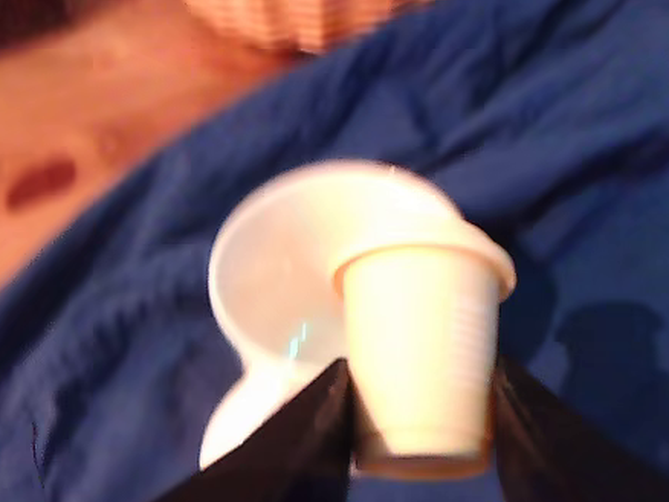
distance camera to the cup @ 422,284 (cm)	11
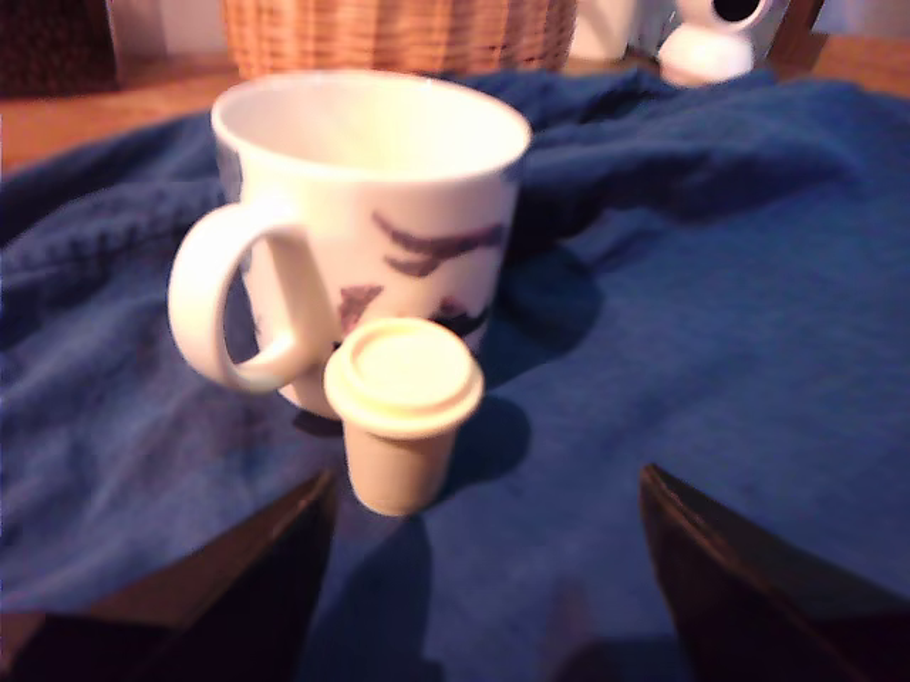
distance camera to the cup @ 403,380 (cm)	14
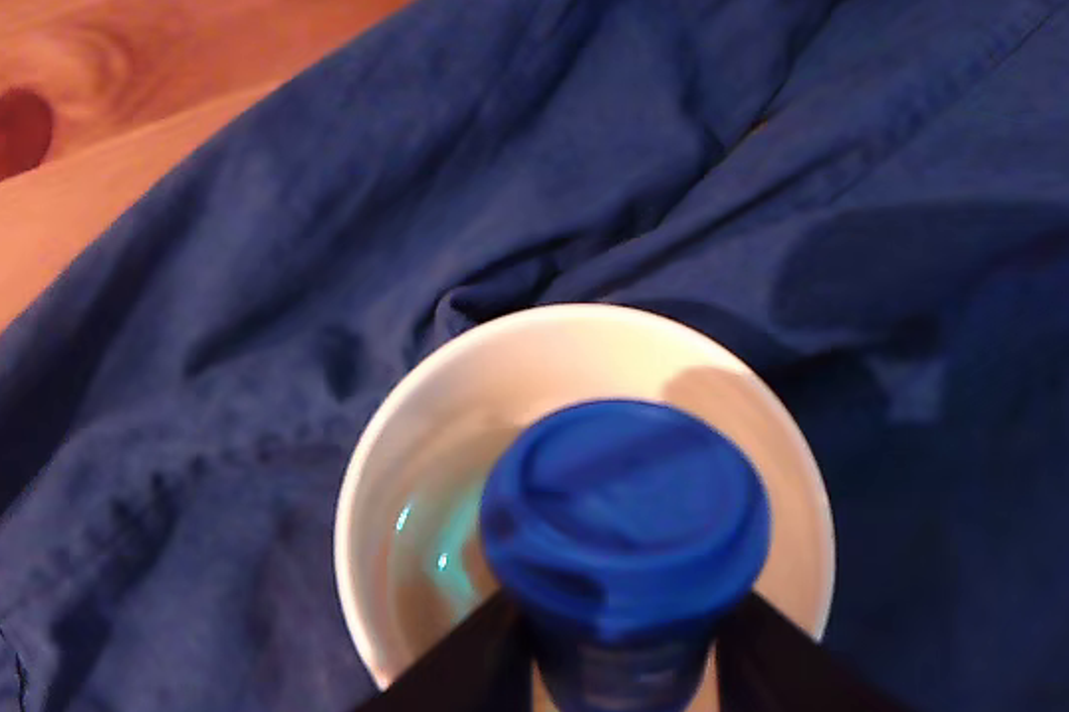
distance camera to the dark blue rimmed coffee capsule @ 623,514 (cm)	10
